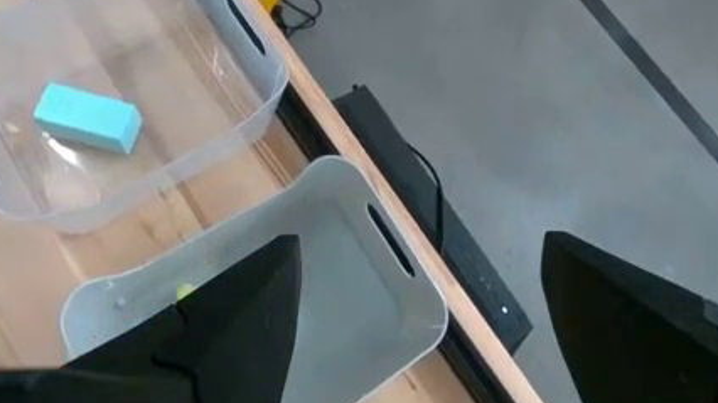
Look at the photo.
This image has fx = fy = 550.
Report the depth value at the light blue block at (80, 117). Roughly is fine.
38 centimeters

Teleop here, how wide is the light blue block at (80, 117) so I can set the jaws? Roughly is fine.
3 centimeters

